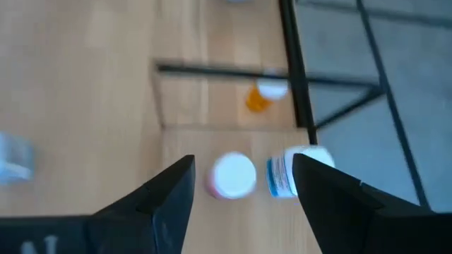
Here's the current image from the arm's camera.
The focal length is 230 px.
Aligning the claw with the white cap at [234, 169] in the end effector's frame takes 0.3 centimeters to the left and 4.6 centimeters down.
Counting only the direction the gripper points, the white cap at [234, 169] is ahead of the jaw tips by 7.3 centimeters.
